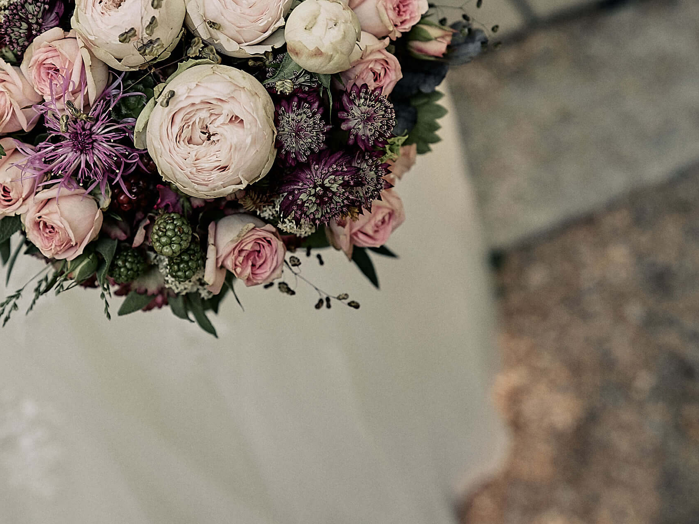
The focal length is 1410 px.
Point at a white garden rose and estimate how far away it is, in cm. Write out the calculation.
Position in the image: (212, 131)
Edge pixels: (197, 195), (227, 65)
Size in the image = √((227 - 197)² + (195 - 65)²) = 133 px
Real size ≈ 6.3 cm
Depth = focal length × real size / size in the image = 1410 × 6.3 / 133 = 66.8 cm
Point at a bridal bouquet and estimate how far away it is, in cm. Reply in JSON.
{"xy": [177, 34], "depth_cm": 70.5}
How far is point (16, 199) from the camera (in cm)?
70.6
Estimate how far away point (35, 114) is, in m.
0.714
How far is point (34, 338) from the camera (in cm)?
109.6
